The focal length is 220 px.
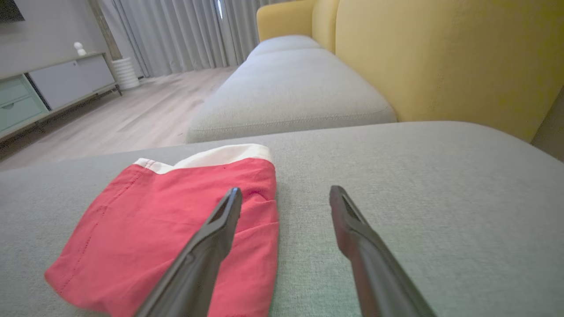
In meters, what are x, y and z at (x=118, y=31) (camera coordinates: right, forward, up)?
(-2.290, 2.924, 2.026)

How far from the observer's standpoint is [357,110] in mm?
531

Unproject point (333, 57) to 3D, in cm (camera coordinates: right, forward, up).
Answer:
(24.1, 101.8, 55.9)

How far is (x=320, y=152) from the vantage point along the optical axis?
30.6cm

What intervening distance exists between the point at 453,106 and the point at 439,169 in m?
0.320

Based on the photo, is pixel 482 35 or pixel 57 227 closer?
pixel 57 227

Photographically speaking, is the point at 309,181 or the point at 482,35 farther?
the point at 482,35

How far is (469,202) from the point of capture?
7.95 inches

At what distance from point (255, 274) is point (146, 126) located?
1.819 m

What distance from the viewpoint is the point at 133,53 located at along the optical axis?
320.6 cm

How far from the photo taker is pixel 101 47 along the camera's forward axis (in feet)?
8.495

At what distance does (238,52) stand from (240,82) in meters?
2.909

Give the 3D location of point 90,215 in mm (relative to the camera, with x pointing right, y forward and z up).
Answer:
(-170, 187, -35)

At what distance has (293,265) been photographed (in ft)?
0.555

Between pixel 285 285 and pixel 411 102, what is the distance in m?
0.544

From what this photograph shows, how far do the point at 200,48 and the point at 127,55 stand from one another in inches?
41.77

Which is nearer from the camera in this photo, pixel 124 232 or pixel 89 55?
pixel 124 232

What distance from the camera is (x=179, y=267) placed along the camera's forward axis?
68 millimetres

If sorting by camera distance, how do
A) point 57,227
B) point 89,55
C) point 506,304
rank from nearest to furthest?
point 506,304 < point 57,227 < point 89,55

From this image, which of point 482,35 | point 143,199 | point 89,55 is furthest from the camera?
point 89,55

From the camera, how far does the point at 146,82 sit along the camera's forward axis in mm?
3040

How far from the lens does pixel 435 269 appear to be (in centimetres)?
15.6

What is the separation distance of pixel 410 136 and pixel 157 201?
1.119 ft
